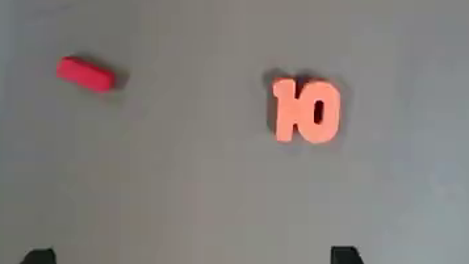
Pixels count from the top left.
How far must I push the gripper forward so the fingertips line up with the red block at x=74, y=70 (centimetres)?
about 15.0 cm
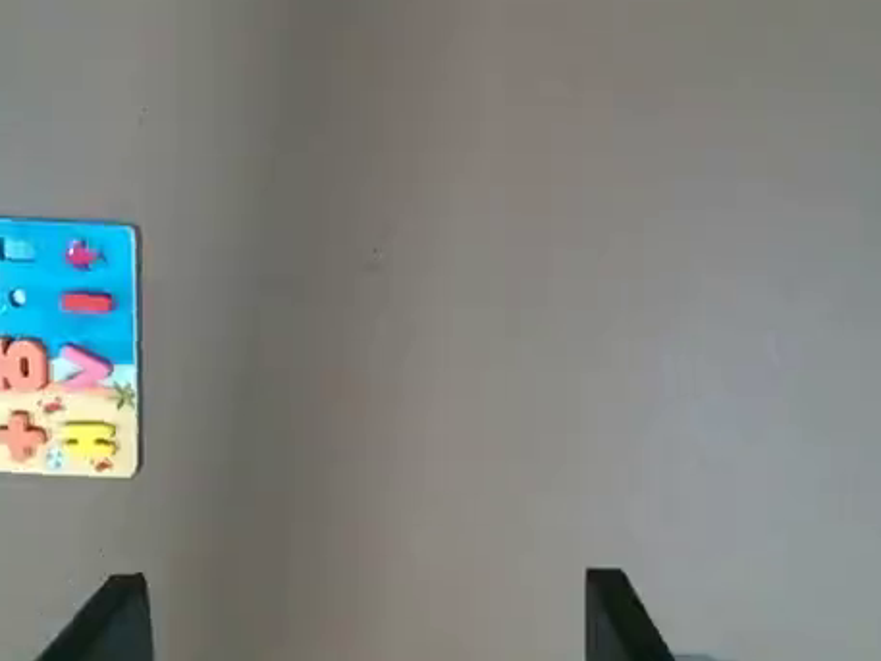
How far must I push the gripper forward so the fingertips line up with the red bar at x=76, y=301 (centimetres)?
about 35.8 cm
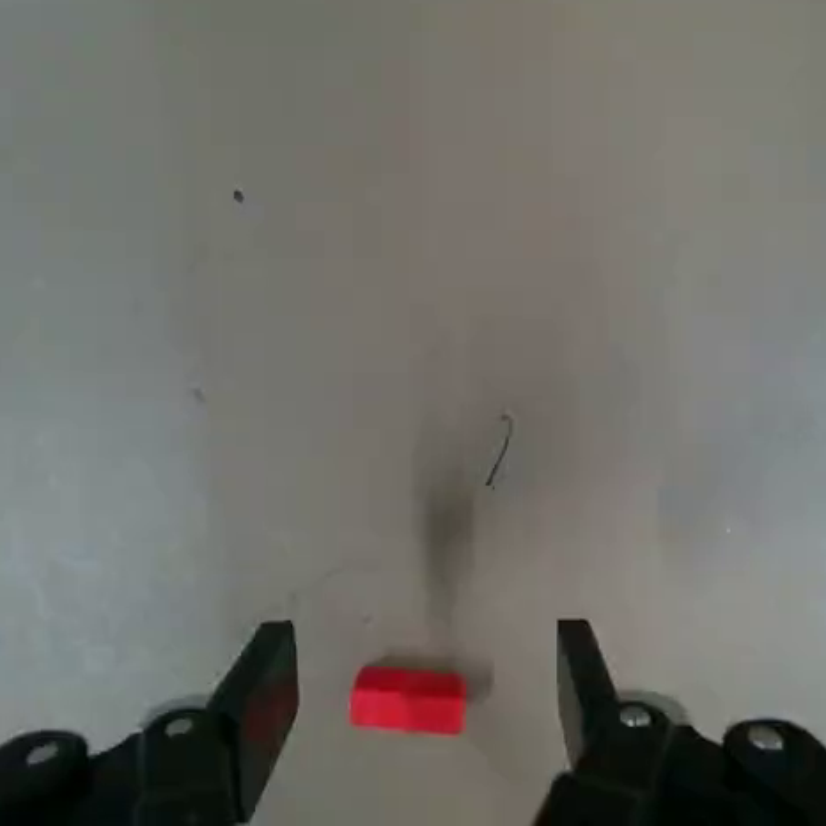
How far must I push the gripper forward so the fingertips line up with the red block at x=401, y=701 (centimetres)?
about 3.2 cm
